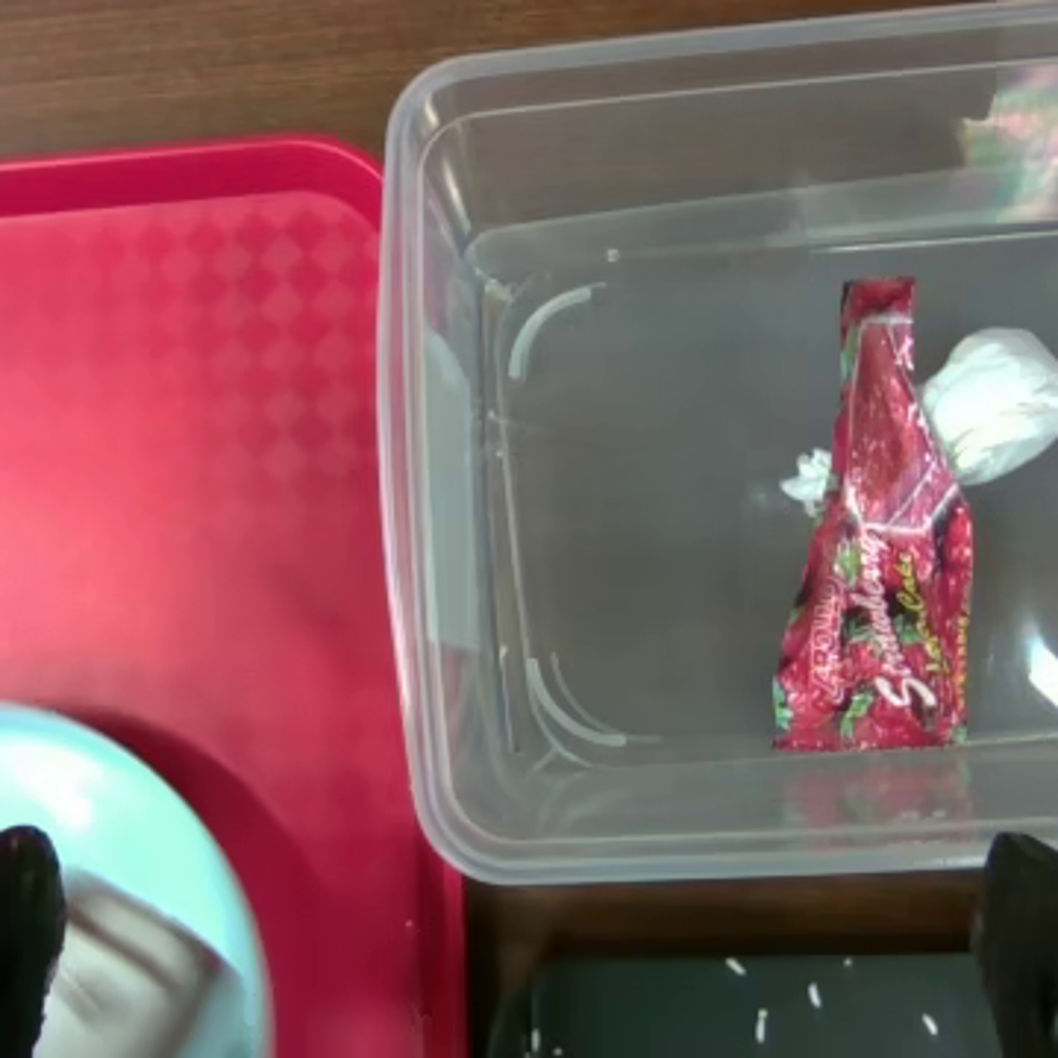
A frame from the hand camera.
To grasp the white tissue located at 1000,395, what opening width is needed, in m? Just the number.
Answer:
0.043
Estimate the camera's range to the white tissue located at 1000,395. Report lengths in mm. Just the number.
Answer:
268
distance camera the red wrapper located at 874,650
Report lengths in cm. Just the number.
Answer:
27.0
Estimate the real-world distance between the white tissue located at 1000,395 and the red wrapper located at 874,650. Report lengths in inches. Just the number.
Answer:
3.2
